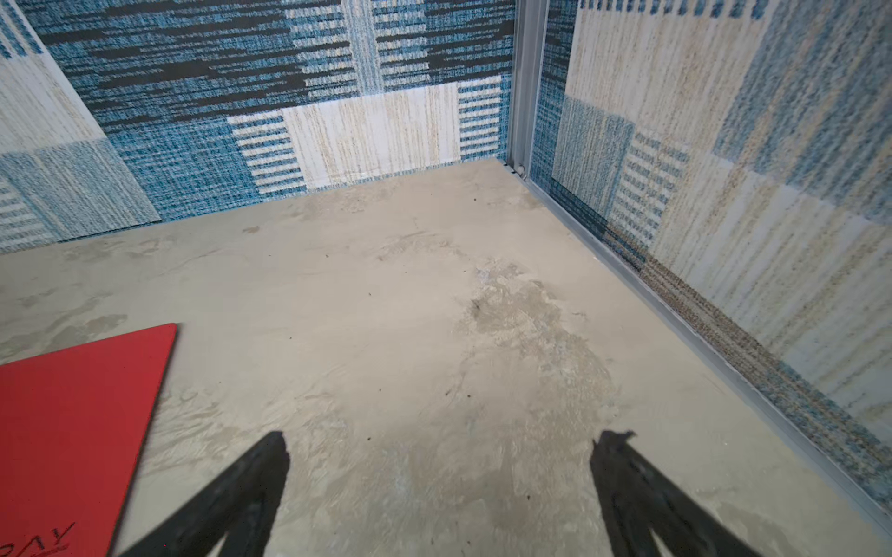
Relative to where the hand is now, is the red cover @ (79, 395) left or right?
Pretty sure it's left.
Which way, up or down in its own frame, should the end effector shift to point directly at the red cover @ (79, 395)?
The gripper should go down.
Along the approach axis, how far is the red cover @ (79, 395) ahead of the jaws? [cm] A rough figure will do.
12cm forward.
